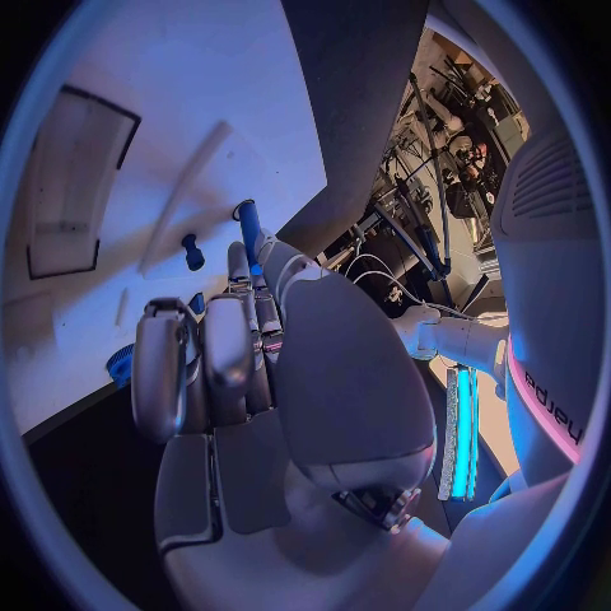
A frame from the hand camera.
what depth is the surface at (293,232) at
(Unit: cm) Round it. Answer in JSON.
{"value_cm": 29}
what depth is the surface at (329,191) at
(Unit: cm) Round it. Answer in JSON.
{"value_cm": 24}
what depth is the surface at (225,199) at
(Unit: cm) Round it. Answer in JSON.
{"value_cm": 11}
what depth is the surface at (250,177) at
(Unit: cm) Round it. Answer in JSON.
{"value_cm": 11}
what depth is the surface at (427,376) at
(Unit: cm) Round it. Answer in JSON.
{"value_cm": 201}
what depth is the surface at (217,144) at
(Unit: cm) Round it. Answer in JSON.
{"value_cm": 7}
